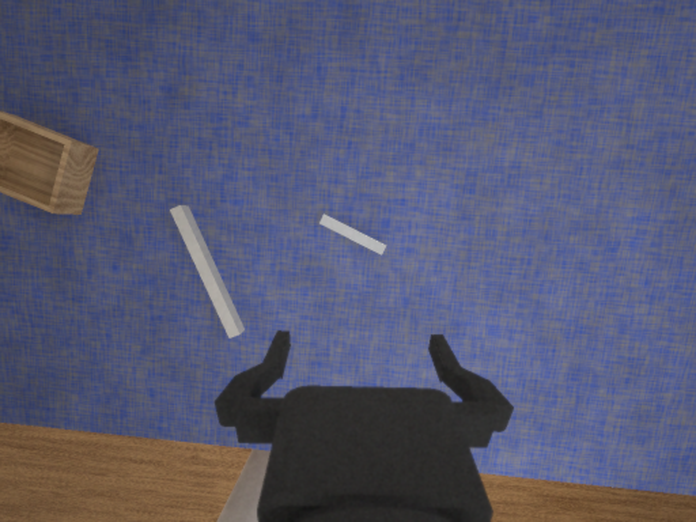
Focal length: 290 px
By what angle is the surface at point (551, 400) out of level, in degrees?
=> 0
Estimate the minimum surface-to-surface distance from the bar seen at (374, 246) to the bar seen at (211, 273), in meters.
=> 0.144
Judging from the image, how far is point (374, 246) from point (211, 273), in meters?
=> 0.201
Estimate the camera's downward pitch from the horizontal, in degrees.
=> 83
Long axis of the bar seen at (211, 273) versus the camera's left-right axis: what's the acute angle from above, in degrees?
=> 68
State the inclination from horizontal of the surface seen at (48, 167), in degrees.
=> 0
